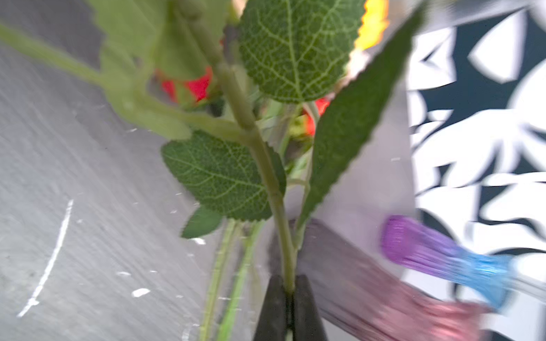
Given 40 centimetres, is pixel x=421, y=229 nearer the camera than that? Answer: no
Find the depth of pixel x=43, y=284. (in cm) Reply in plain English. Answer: Seen from the camera, pixel x=43, y=284 lies at a depth of 18.5 centimetres.
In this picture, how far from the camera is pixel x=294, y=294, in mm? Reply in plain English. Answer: Pixel x=294, y=294 has a depth from the camera of 82 millimetres.
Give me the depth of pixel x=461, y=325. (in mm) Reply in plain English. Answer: Pixel x=461, y=325 has a depth from the camera of 210 millimetres.
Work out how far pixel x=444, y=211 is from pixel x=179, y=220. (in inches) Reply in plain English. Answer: A string stretched from pixel x=444, y=211 to pixel x=179, y=220 would measure 30.5 inches.
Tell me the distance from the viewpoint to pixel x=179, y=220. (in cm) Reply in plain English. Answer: The camera is separated from pixel x=179, y=220 by 23.9 centimetres.
